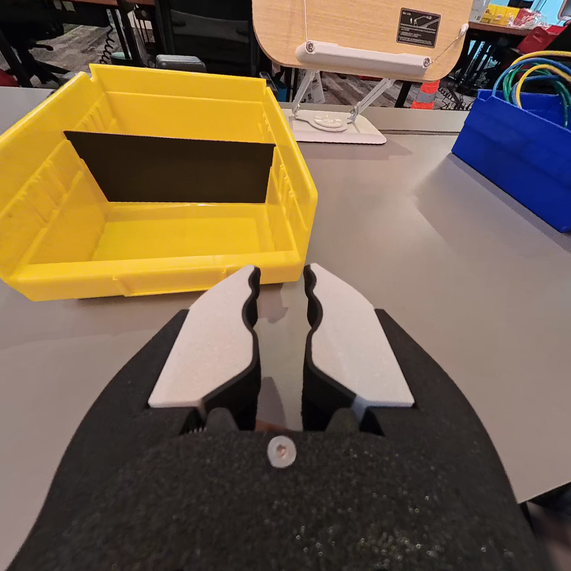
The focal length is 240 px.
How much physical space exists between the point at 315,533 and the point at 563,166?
0.538 m

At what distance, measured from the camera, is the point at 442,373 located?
0.227 feet

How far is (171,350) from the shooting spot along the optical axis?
76 mm

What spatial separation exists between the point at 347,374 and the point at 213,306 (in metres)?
0.056

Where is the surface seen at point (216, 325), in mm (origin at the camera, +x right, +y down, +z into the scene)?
(-25, 14, 85)

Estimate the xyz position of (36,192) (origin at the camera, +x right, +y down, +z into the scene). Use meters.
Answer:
(-0.189, -0.070, 0.182)

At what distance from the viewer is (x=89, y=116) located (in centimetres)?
26.1

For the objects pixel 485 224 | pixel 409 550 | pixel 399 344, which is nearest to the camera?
pixel 409 550

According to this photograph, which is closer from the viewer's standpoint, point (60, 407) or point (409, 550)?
point (409, 550)

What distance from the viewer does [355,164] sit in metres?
0.424

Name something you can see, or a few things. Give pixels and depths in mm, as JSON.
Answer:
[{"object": "yellow bin", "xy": [287, 173], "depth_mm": 223}, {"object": "black divider", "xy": [173, 168], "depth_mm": 260}, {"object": "tilted wooden stand", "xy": [355, 28], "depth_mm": 354}, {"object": "grey tabletop", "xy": [401, 247], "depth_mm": 298}]

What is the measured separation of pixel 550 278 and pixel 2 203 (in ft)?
1.719

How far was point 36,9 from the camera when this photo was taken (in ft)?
4.936

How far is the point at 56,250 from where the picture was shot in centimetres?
19.3

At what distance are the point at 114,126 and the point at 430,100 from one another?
203.1cm

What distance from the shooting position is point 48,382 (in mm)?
168

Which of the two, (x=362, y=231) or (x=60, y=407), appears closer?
(x=60, y=407)

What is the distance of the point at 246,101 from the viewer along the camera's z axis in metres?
0.333
